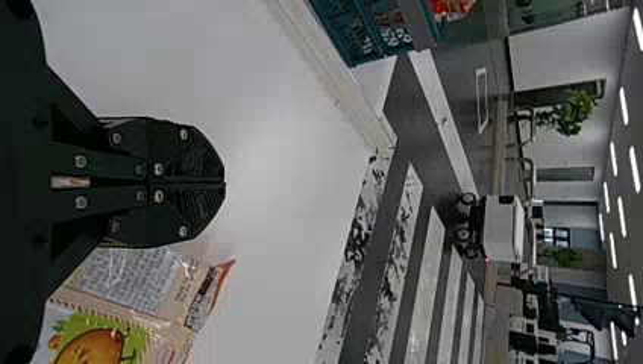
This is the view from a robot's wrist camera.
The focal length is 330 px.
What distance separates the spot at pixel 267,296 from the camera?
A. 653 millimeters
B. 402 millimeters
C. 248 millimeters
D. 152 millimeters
B.
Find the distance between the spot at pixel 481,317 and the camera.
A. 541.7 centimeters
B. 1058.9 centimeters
A.
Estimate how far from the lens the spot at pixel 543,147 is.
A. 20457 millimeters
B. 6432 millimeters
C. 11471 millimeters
C.
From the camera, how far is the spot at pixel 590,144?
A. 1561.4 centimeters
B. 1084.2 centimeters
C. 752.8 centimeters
B.
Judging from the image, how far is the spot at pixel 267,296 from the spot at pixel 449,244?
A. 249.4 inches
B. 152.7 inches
B.
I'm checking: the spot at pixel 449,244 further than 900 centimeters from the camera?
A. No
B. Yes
A.
